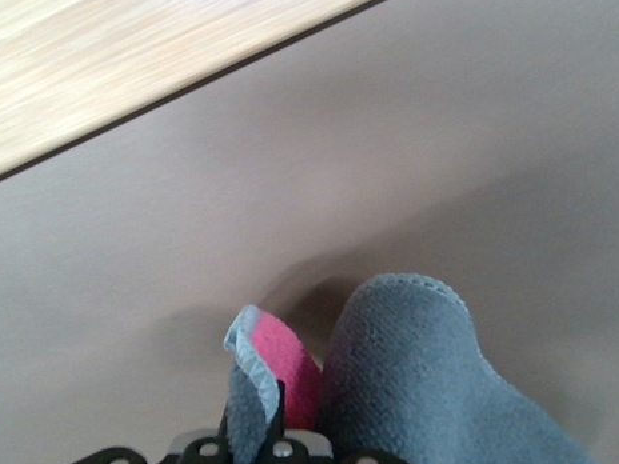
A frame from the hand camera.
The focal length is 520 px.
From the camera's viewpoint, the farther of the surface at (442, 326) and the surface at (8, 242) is the surface at (8, 242).
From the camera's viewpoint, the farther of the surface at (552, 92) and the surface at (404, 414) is the surface at (552, 92).
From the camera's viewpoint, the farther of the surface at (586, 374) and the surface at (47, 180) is the surface at (586, 374).
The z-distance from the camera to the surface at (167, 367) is 21.0 centimeters.
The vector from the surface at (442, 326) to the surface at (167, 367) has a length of 11.4 centimeters.
